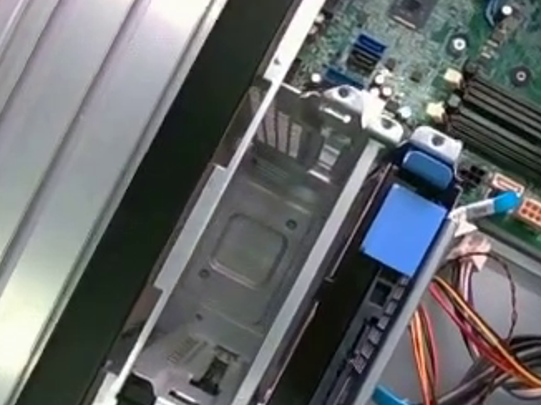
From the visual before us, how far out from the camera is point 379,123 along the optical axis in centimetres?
22.8

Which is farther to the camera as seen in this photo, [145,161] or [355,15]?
[355,15]

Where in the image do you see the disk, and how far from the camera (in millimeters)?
(329, 346), 226 millimeters

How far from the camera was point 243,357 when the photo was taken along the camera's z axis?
0.372 m

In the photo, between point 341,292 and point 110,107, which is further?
point 110,107

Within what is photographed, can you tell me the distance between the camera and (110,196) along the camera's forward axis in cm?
39.0

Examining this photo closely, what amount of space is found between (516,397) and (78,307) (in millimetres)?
249

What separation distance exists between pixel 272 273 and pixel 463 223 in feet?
0.386

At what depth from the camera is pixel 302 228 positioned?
0.381 metres

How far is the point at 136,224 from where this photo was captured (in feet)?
0.690

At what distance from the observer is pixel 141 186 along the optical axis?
0.211 meters

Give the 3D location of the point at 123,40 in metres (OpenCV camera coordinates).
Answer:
(-0.087, -0.095, 0.398)

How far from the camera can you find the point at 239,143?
0.218m

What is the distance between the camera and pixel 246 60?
21.5cm

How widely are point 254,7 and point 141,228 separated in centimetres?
8.0

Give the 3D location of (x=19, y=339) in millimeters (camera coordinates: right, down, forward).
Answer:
(-148, 81, 383)

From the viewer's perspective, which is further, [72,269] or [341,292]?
[72,269]

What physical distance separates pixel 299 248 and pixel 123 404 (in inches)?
7.30
